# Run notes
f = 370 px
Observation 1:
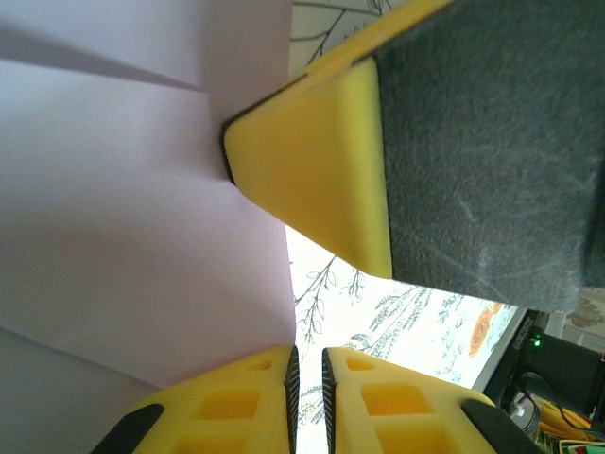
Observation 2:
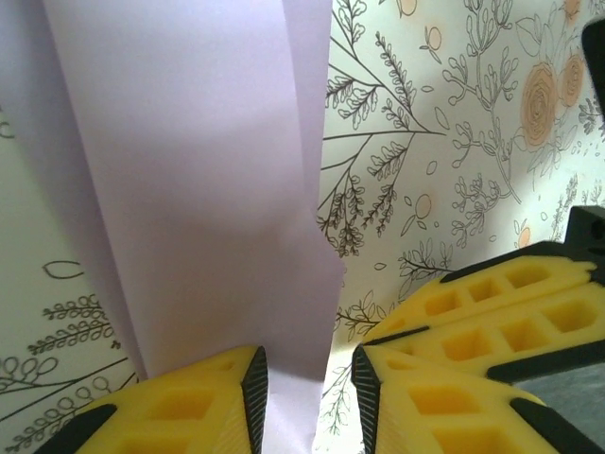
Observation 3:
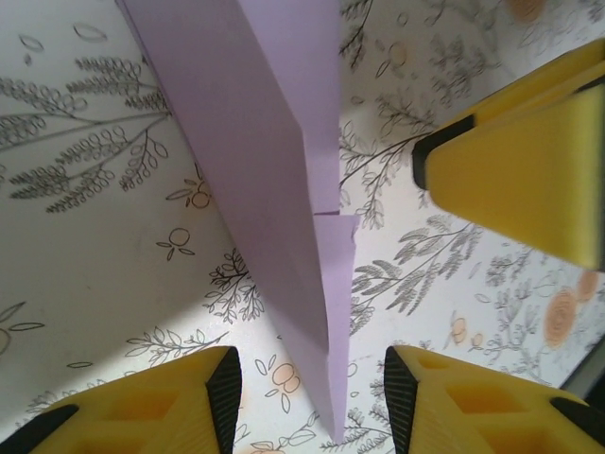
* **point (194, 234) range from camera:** 11.3 cm
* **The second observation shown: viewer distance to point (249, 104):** 7.8 cm
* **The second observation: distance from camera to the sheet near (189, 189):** 7.3 cm
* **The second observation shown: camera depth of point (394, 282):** 12.7 cm
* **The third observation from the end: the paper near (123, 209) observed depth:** 6.7 cm
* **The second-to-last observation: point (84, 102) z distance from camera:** 6.2 cm
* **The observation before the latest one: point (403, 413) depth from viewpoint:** 6.1 cm
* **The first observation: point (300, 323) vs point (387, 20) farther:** point (300, 323)
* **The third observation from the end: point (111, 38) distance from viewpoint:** 6.0 cm
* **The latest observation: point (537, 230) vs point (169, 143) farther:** point (169, 143)
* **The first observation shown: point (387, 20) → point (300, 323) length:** 8.3 cm
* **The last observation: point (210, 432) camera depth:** 6.9 cm
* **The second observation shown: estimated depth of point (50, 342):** 6.6 cm
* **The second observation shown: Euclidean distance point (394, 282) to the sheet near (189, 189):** 8.1 cm
